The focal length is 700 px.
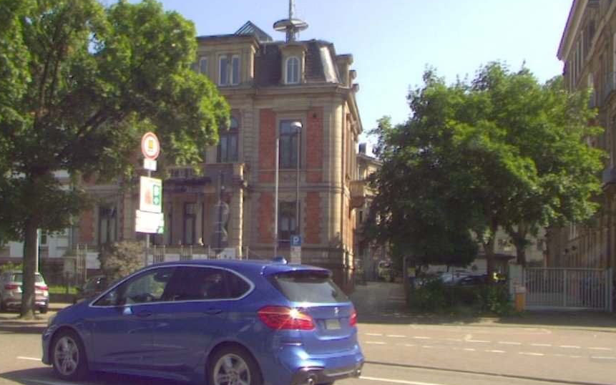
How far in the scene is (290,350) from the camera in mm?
6925

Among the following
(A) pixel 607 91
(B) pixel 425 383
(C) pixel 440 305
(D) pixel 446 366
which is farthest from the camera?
(A) pixel 607 91

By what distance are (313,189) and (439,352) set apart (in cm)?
2294

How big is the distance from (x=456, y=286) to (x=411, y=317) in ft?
20.6

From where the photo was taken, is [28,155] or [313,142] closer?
[28,155]

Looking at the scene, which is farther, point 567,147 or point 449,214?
point 567,147

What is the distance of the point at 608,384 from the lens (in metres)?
10.7

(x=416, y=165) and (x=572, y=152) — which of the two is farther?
(x=572, y=152)

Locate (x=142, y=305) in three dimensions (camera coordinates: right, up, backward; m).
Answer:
(-1.96, -1.29, -8.08)

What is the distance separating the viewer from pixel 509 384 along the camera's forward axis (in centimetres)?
1016

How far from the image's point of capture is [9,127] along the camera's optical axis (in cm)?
1704

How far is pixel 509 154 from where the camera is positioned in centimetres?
2780

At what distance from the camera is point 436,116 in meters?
32.4

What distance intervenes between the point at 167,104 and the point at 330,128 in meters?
17.1

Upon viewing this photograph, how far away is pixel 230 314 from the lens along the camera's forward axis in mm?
7289

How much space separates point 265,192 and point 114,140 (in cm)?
1866

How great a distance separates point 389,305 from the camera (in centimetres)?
3512

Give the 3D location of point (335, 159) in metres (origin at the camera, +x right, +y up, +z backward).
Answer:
(1.30, 1.59, -37.30)

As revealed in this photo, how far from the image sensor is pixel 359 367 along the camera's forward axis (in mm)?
7354

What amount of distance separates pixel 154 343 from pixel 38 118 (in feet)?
44.1

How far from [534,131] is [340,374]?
24755 millimetres

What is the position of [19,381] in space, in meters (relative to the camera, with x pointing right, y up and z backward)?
(-3.61, -2.26, -8.30)

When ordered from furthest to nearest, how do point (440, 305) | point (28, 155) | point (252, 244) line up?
1. point (252, 244)
2. point (440, 305)
3. point (28, 155)
